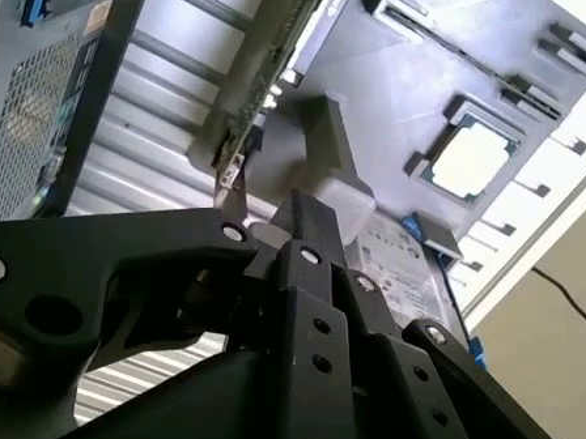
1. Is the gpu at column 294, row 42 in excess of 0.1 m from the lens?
Yes
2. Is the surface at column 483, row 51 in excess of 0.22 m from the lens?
Yes
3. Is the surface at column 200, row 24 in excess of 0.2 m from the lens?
Yes
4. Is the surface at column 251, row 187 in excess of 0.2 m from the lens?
Yes
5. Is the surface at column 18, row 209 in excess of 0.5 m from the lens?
No
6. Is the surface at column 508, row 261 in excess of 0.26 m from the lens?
Yes
